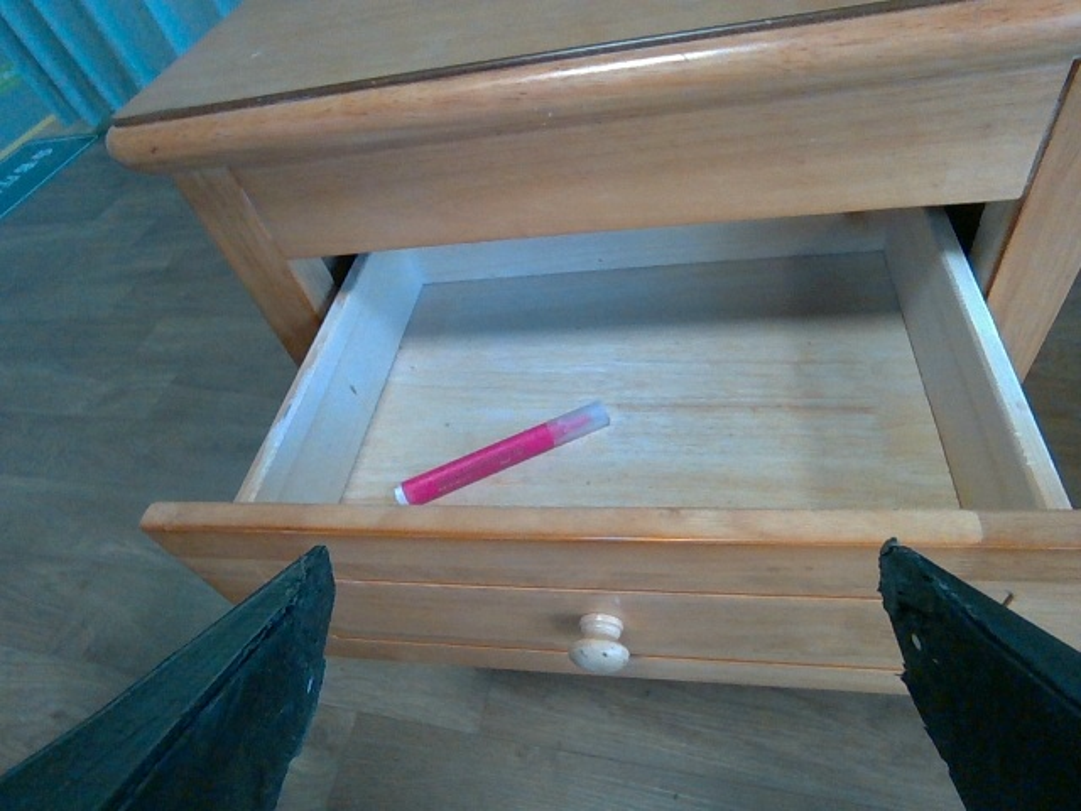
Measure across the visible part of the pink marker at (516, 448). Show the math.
Actual size ≈ 13.2 cm
Edges: (395, 500), (607, 411)
Apparent size = √((607 - 395)² + (500 - 411)²) = 230 px
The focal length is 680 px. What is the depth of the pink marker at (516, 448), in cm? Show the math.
Depth = focal length · actual size / apparent size = 680 · 13.2 / 230 = 39.0 cm
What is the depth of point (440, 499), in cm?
38.5
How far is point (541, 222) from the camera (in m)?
0.328
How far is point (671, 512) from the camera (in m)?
0.232
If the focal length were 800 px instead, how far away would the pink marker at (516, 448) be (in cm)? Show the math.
Depth = focal length · actual size / apparent size = 800 · 13.2 / 230 = 45.9 cm
